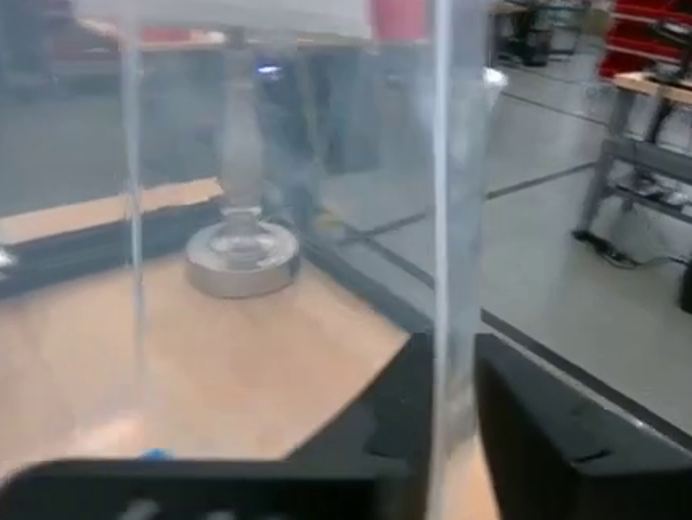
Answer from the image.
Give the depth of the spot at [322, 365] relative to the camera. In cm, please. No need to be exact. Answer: 47 centimeters
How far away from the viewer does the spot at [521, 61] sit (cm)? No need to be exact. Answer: 507 centimeters
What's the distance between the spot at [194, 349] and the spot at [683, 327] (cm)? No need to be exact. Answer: 196 centimeters
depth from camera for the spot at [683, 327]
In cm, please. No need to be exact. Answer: 183 centimeters
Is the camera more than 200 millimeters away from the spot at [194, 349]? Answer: Yes
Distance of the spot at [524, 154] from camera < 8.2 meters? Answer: Yes
